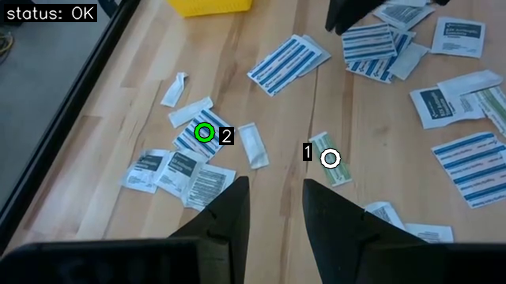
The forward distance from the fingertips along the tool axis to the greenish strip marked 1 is 15.7 cm.
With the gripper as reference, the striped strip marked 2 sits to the left.
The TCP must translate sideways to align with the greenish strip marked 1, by 6.9 cm to the right.
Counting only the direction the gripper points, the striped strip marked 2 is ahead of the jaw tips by 21.5 cm.
